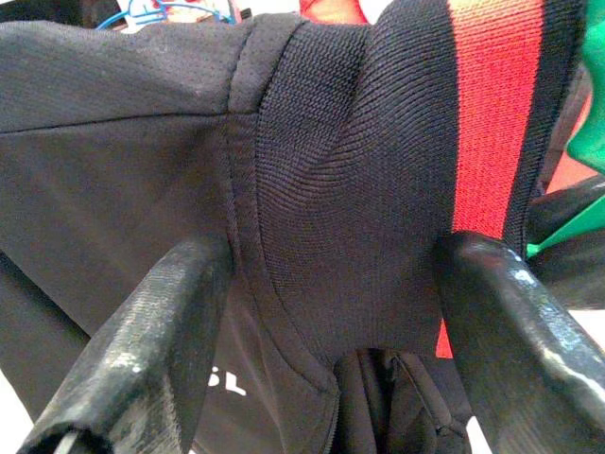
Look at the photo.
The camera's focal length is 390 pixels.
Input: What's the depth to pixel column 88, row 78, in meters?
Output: 0.093 meters
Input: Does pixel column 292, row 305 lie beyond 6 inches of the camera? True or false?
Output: False
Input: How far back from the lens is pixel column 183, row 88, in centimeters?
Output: 8.5 centimeters
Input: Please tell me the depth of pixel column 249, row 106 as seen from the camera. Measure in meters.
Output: 0.083 meters
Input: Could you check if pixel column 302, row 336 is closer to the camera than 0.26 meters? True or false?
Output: True
